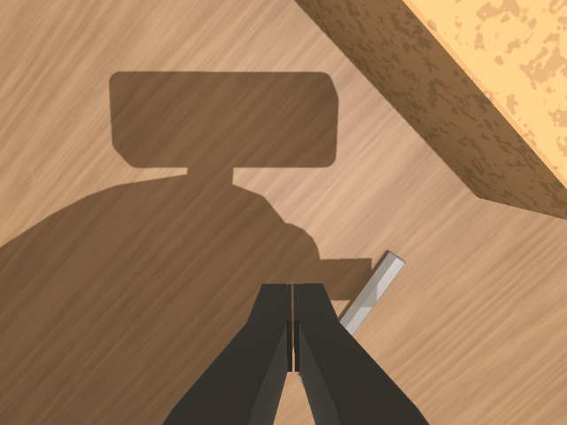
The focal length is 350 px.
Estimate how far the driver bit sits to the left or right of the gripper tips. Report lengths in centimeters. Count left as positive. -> -3.1
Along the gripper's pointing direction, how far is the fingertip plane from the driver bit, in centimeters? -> 2.1
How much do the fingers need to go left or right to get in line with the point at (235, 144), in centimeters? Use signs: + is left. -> 2.2
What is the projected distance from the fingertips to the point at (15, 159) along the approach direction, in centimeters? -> 2.3
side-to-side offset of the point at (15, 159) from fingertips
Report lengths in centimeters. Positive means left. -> 10.3
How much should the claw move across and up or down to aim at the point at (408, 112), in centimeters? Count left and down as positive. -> [-4.0, -6.3]
